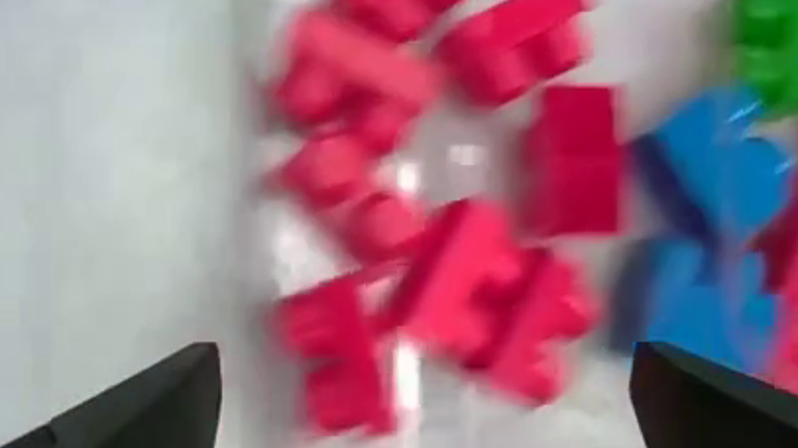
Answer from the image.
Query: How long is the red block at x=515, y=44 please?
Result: 65 mm
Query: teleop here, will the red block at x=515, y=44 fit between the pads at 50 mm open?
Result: Yep
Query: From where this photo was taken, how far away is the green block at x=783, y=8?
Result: 306 mm
